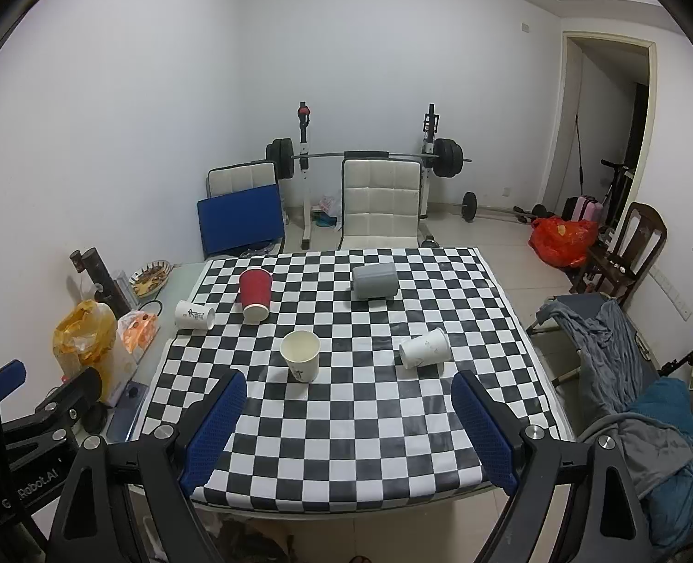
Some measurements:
The spot at (389,91) is how far from the camera, in m? Just the number.
1.96
checking depth order, the spot at (469,406) or the spot at (471,271) nearer the camera?
spot at (469,406)
Find which of the spot at (354,415) and the spot at (509,276) lies farther from the camera.
spot at (509,276)
The spot at (290,212) is less than 6 m from camera, true?
Yes.
The spot at (492,116) is how far from the camera, in m? Just the number.
2.07
how far away is the spot at (509,276) from the spot at (290,212)
Give it in m. Just the number.
2.01
